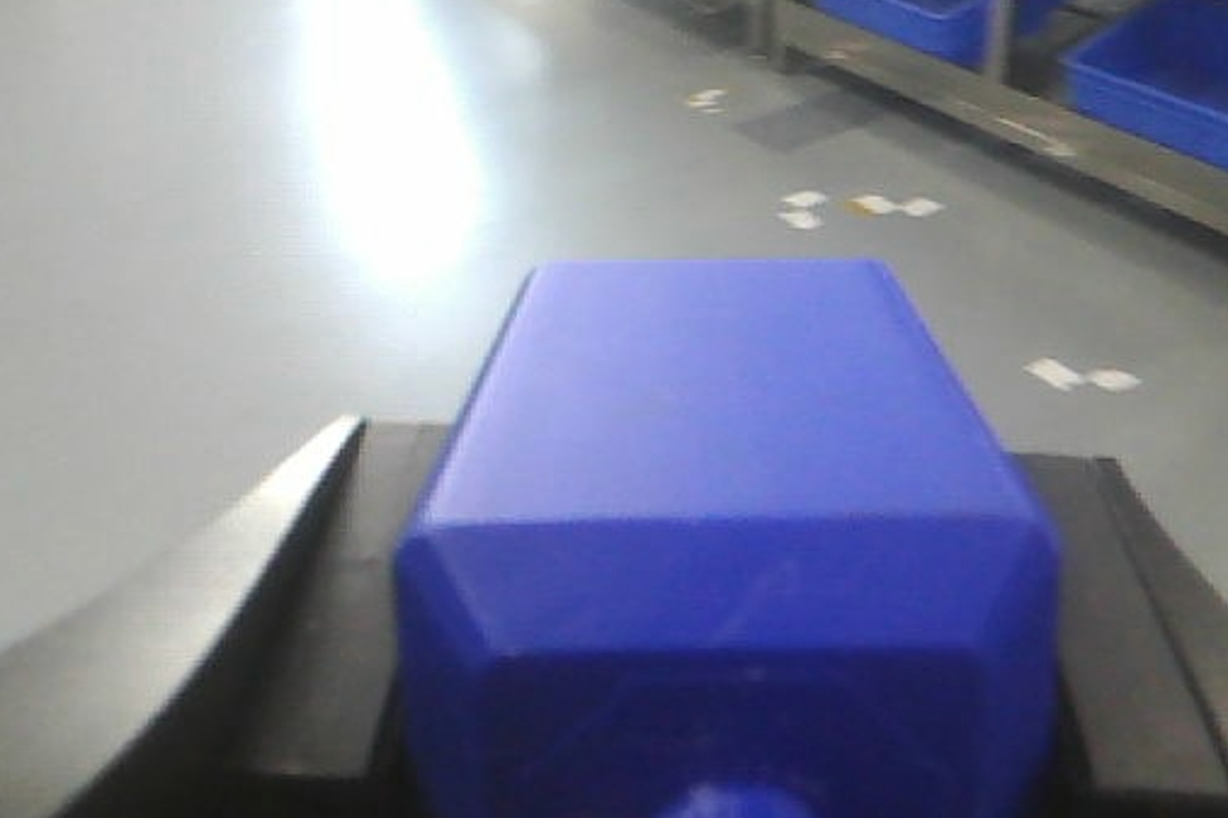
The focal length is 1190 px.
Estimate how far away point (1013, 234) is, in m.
2.071
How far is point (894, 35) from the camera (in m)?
2.356
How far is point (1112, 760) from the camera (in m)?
0.073
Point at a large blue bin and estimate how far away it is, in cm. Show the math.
Pixel: (724, 571)
Endpoints: (396, 581), (1056, 581)
Apparent size = 1056 - 396 = 660 px
True size ≈ 4.1 cm
Distance from the camera = focal length · true size / apparent size = 1190 · 4.1 / 660 = 7.4 cm
